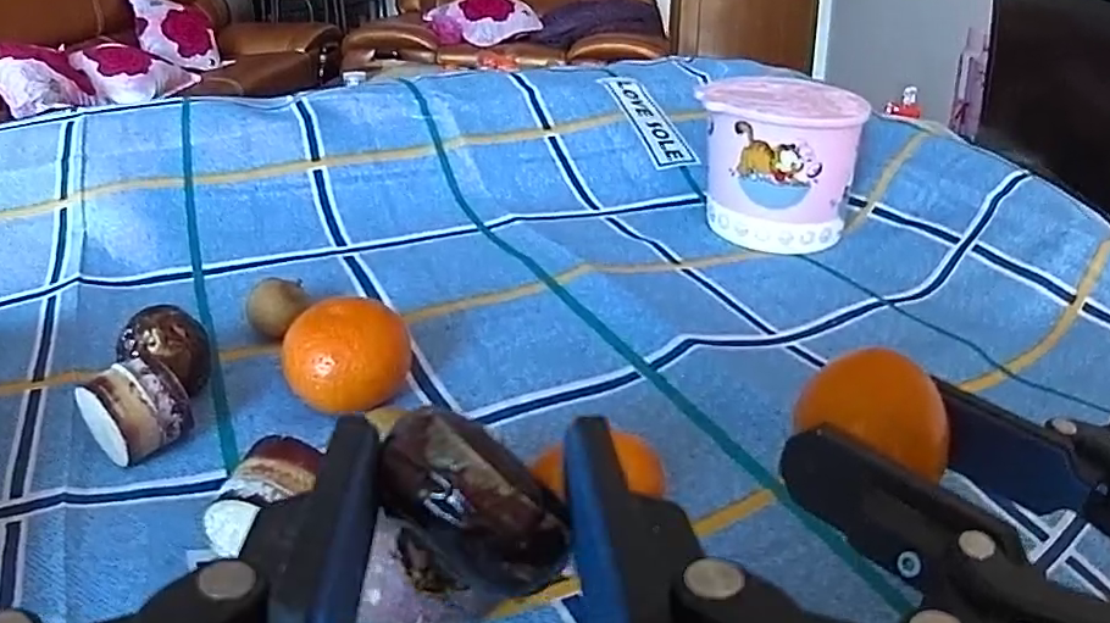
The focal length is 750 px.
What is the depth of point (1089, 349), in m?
0.27
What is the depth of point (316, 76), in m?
3.33
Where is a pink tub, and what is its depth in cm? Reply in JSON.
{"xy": [783, 179], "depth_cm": 38.0}
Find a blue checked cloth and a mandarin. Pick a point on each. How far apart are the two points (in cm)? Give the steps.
Blue checked cloth: pixel (917, 306), depth ~ 33.1 cm
Mandarin: pixel (348, 352), depth ~ 25.7 cm
Difference across the image ~ 27.1 cm
Depth difference = 33.1 - 25.7 = 7.4 cm
Distance = sqrt(difference across the image**2 + depth difference**2) = sqrt(27.1**2 + 7.4**2) = 28.1 cm
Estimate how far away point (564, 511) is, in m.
0.11
